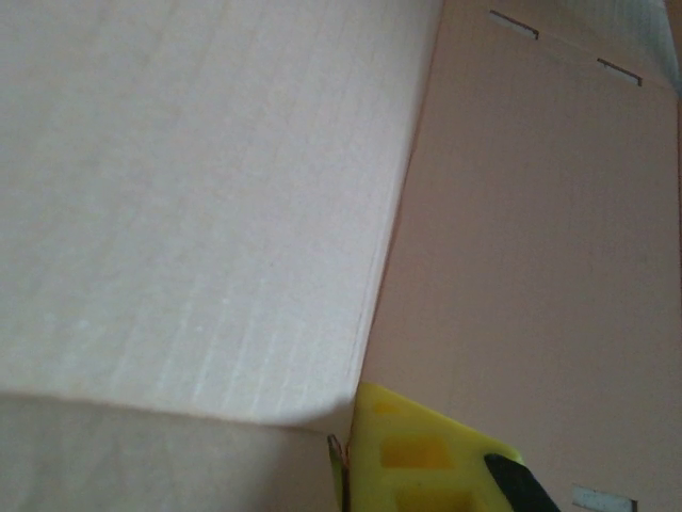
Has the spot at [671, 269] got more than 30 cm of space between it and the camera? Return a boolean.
false

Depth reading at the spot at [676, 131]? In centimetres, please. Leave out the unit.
14.2

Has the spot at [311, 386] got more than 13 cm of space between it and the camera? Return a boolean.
false

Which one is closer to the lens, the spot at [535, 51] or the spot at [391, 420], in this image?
spot at [391, 420]

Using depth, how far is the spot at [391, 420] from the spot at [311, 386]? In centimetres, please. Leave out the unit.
1.5

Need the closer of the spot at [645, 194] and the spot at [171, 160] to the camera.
spot at [171, 160]

